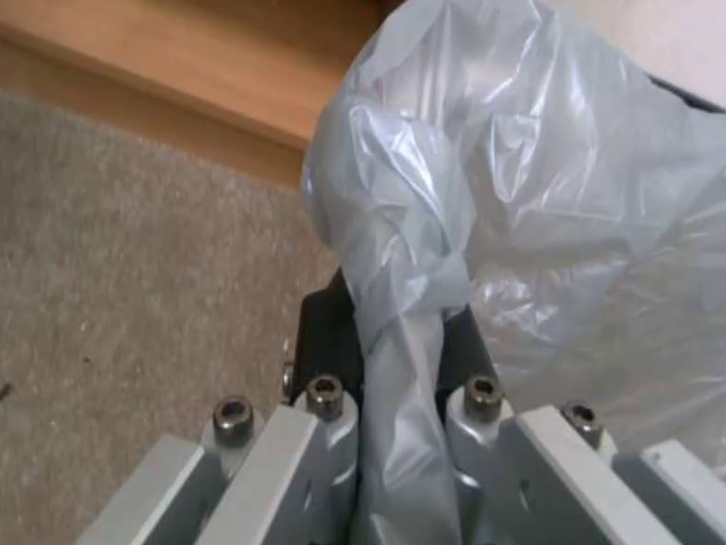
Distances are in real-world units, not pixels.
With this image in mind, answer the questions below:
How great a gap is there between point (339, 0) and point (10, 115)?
1.066 feet

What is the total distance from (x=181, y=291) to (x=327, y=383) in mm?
304

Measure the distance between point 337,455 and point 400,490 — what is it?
0.54 inches

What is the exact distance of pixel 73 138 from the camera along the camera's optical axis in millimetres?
388

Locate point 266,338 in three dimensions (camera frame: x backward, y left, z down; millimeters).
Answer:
(-380, 82, 42)

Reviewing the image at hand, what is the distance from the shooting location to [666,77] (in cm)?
69.3

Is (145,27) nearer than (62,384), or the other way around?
(62,384)

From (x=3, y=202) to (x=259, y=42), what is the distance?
9.47 inches

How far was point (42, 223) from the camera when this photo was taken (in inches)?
13.89

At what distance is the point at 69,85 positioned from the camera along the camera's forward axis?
0.378 m

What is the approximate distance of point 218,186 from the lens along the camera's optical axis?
0.416 metres

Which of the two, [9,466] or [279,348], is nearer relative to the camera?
[9,466]

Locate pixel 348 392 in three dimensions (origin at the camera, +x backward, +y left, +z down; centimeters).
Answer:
(-10.2, 0.3, 2.0)

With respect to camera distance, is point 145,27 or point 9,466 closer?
point 9,466

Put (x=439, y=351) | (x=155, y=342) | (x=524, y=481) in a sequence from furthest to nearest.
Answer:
(x=155, y=342), (x=439, y=351), (x=524, y=481)

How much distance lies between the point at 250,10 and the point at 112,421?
0.309m

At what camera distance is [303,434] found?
0.083 m

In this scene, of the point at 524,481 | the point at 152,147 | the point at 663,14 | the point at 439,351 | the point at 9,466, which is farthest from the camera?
the point at 663,14

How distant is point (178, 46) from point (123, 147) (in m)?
0.084

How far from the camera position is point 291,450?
0.080 metres

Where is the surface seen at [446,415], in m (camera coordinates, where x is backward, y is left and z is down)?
(-0.097, -0.018, 0.023)

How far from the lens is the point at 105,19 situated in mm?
382

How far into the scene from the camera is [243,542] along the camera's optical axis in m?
0.064
